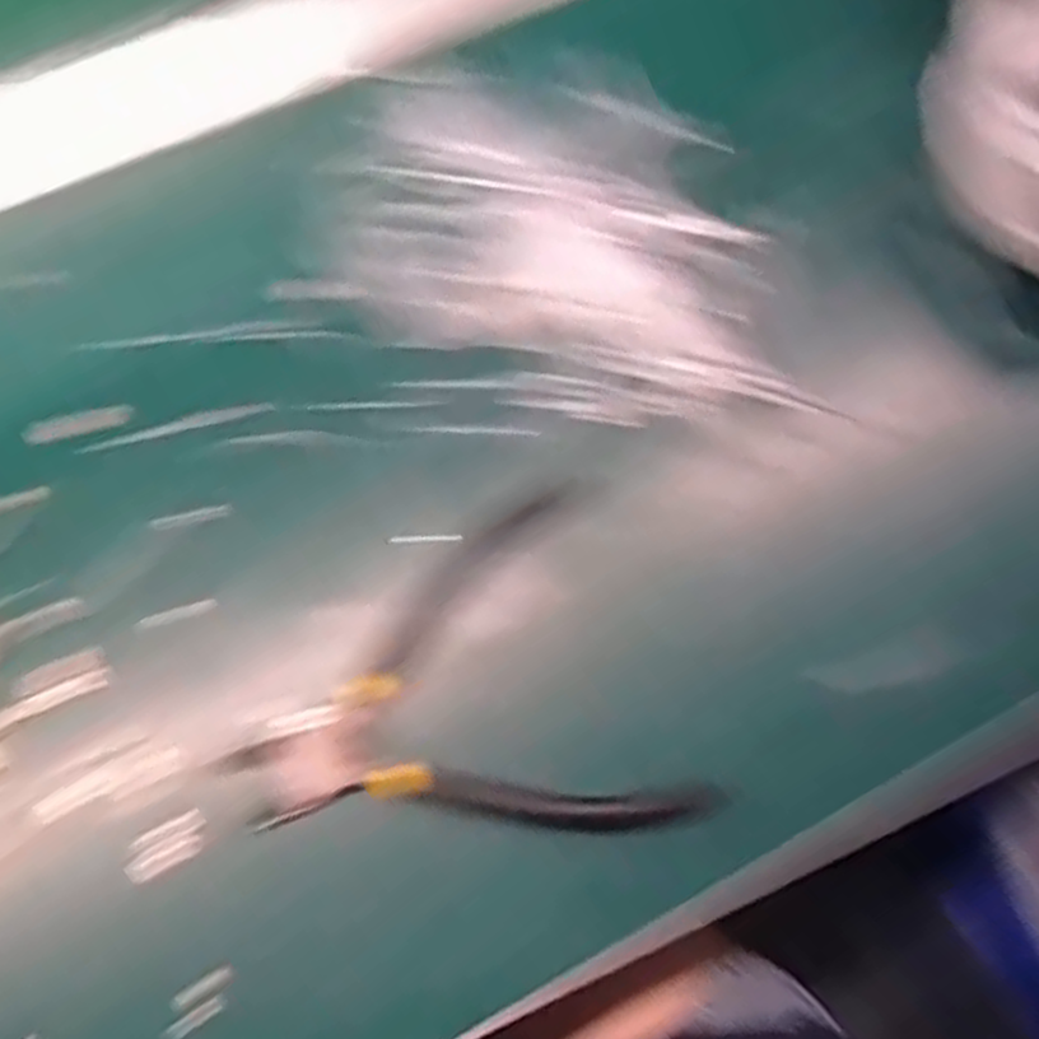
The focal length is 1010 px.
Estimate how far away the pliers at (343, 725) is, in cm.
33.8
